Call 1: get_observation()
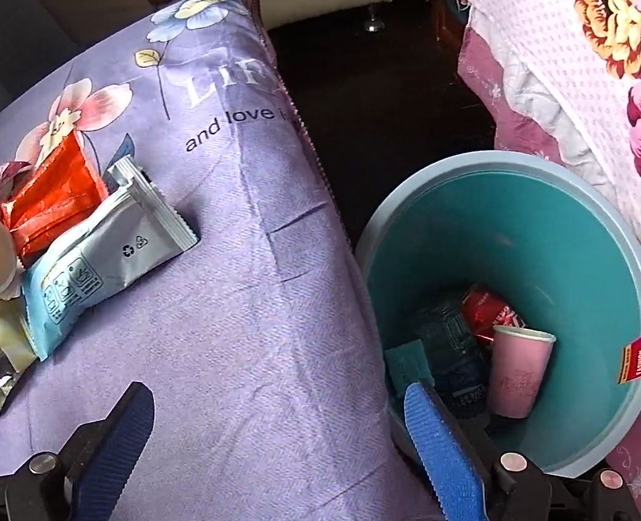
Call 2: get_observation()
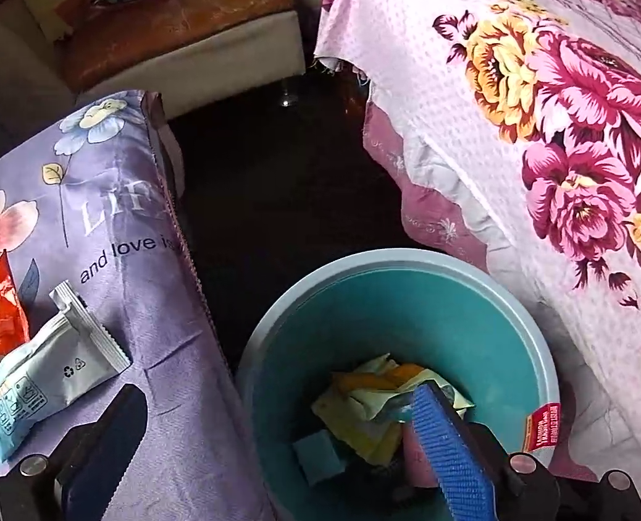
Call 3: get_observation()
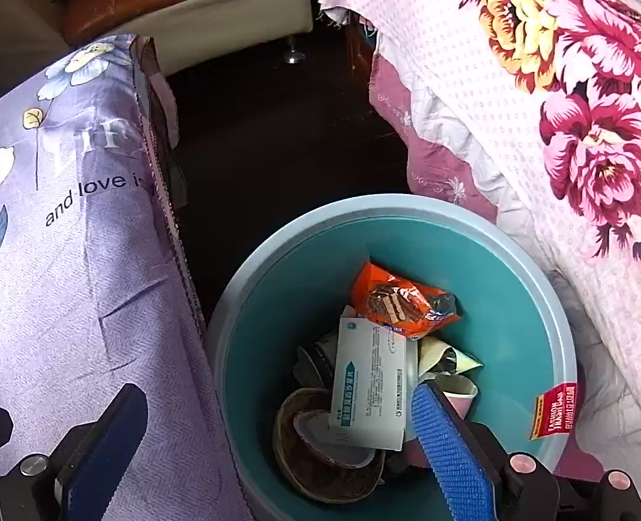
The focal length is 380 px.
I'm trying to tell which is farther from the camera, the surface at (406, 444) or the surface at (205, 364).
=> surface at (406, 444)
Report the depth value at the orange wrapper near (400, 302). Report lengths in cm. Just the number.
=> 30.9
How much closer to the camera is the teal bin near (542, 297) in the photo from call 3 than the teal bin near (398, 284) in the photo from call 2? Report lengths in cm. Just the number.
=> 9.9
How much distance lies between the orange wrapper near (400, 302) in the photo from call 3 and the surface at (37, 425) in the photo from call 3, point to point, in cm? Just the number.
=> 27.5
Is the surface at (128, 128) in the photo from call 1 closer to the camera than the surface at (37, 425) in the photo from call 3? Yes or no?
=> no
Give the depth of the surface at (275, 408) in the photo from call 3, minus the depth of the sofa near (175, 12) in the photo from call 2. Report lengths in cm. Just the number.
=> -49.6
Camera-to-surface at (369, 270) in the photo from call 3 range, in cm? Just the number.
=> 30.4
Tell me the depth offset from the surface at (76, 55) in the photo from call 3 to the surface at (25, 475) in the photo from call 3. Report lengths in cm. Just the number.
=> -27.7
